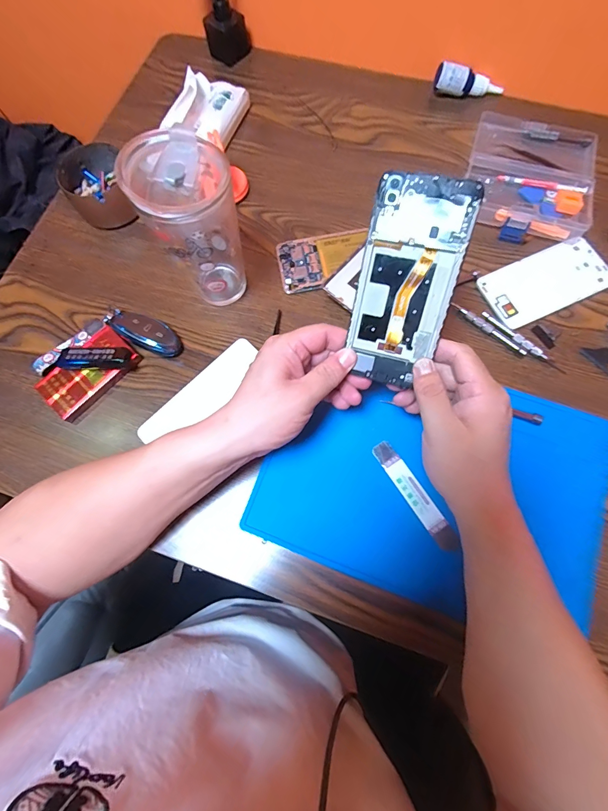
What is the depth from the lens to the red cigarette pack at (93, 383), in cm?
39.6
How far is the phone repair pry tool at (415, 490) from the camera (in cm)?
35.0
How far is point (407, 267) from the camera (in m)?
0.271
